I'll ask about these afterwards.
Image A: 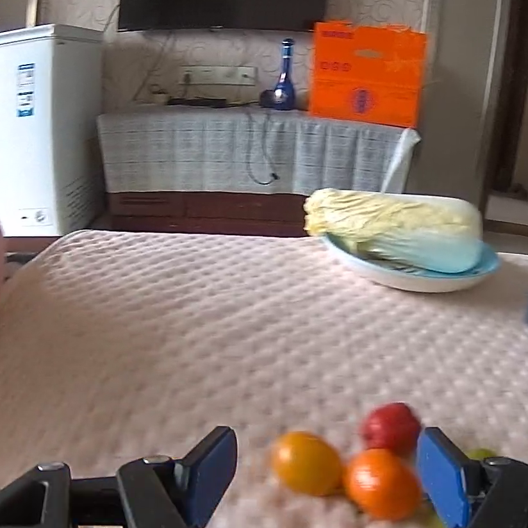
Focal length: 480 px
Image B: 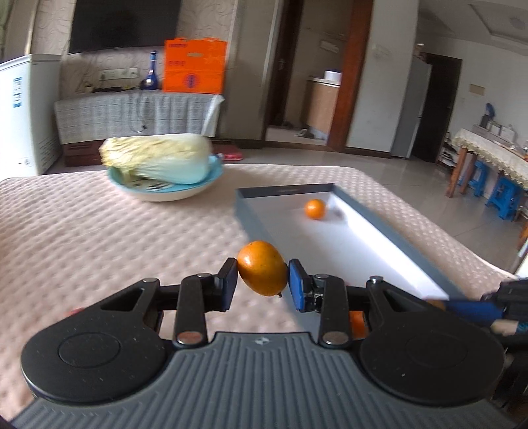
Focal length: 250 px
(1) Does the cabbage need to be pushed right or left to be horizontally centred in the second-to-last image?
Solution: left
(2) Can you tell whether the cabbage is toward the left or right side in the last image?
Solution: left
